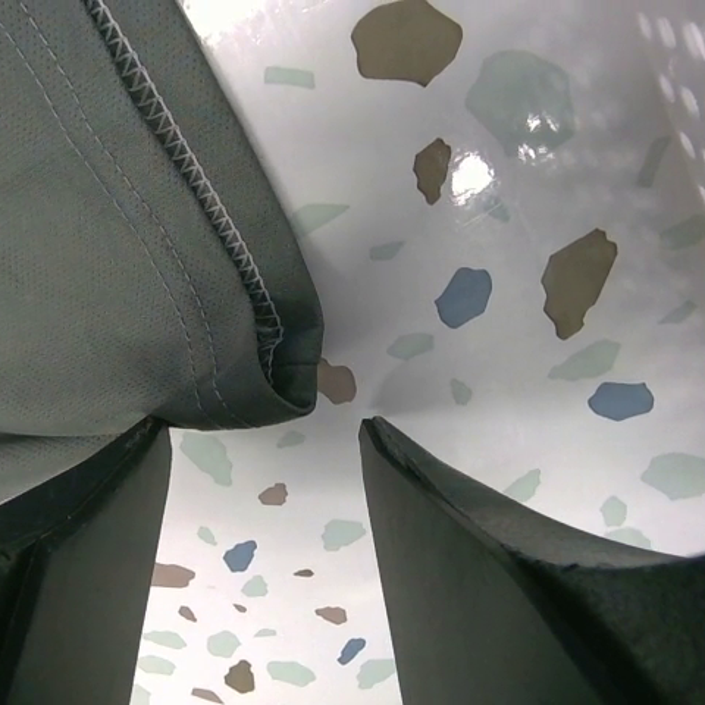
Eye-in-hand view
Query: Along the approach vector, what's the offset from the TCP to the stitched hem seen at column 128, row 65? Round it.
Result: 2 inches from the fingertips.
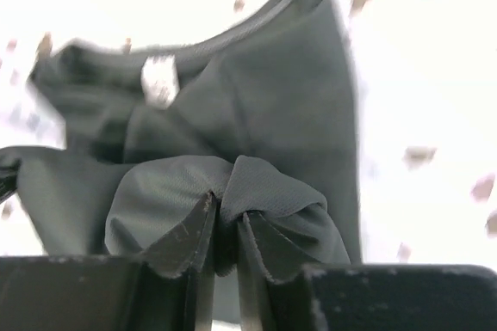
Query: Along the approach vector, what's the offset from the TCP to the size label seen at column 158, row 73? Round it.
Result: 4 inches from the fingertips.
